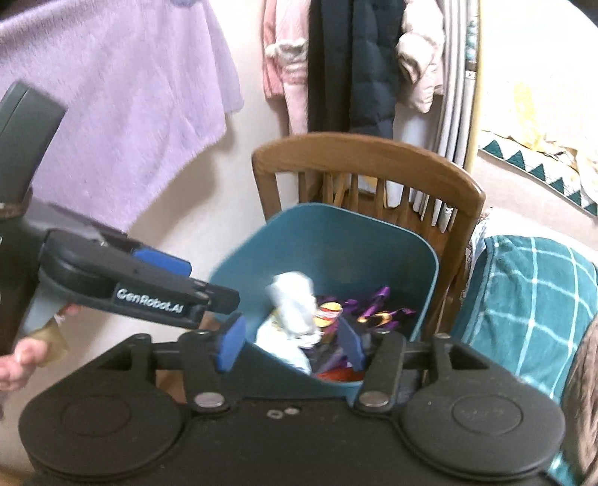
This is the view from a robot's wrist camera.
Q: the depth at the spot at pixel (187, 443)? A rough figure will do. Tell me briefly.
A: 4 centimeters, roughly.
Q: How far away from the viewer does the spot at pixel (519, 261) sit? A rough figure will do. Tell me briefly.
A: Approximately 41 centimeters.
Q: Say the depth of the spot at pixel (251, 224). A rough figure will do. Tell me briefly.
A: Looks like 120 centimeters.
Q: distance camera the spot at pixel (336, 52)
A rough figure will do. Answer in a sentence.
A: It's roughly 66 centimeters from the lens.
